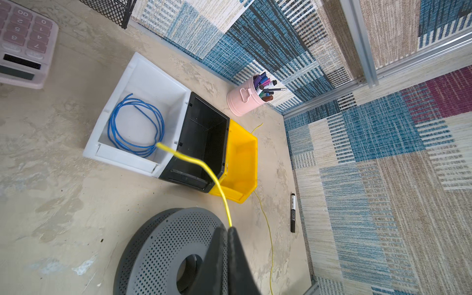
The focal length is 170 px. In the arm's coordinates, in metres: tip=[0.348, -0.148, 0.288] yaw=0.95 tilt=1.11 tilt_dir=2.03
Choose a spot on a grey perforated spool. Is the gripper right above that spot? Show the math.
Grey perforated spool: pixel (179, 239)
Spot straight below the gripper: (110, 232)
Gap right in the picture ≈ 0.090 m
Gap up in the picture ≈ -0.011 m
Picture right, in the arm's axes = (cos(yaw), sin(yaw)) = (cos(0.95), sin(0.95)) = (0.582, 0.813)
Picture up, in the arm's axes = (-sin(yaw), cos(yaw)) = (-0.813, 0.582)
Move = gap right × picture right + gap up × picture up = 0.090 × (0.582, 0.813) + (-0.011) × (-0.813, 0.582) = (0.061, 0.067) m
New position = tip + move = (0.348, -0.148) + (0.061, 0.067) = (0.409, -0.081) m
Distance to move = √(0.061² + 0.067²) = 0.091 m
Lined up (within 0.02 m)? 0.091 ≥ 0.02, so no
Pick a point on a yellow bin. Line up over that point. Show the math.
Yellow bin: pixel (238, 179)
Spot straight below the gripper: (110, 232)
Gap right in the picture ≈ 0.292 m
Gap up in the picture ≈ 0.125 m
Picture right, in the arm's axes = (cos(yaw), sin(yaw)) = (cos(0.95), sin(0.95)) = (0.582, 0.813)
Picture up, in the arm's axes = (-sin(yaw), cos(yaw)) = (-0.813, 0.582)
Move = gap right × picture right + gap up × picture up = 0.292 × (0.582, 0.813) + 0.125 × (-0.813, 0.582) = (0.068, 0.310) m
New position = tip + move = (0.348, -0.148) + (0.068, 0.310) = (0.416, 0.162) m
Distance to move = √(0.068² + 0.310²) = 0.317 m
Lined up before the move (within 0.02 m)? 0.317 ≥ 0.02, so no
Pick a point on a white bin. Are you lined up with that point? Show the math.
White bin: pixel (145, 81)
Spot straight below the gripper: (110, 232)
Gap right in the picture ≈ -0.017 m (measured parallel to the ground, though from here the point appears right of the landing spot)
Gap up in the picture ≈ 0.252 m
Picture right, in the arm's axes = (cos(yaw), sin(yaw)) = (cos(0.95), sin(0.95)) = (0.582, 0.813)
Picture up, in the arm's axes = (-sin(yaw), cos(yaw)) = (-0.813, 0.582)
Move = gap right × picture right + gap up × picture up = -0.017 × (0.582, 0.813) + 0.252 × (-0.813, 0.582) = (-0.215, 0.133) m
New position = tip + move = (0.348, -0.148) + (-0.215, 0.133) = (0.133, -0.015) m
Distance to move = √((-0.215)² + 0.133²) = 0.253 m
Lined up (within 0.02 m)? 0.253 ≥ 0.02, so no
